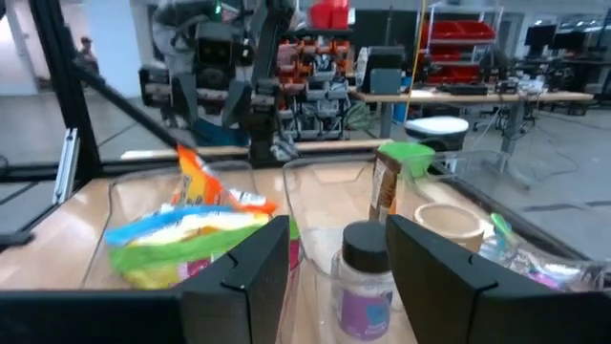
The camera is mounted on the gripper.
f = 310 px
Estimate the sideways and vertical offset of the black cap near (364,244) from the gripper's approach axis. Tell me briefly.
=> The gripper should go 3.3 centimeters right and 7.9 centimeters down.
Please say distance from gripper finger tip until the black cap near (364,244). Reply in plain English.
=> Distance from the fingertips to the black cap near (364,244): 13.8 centimeters.
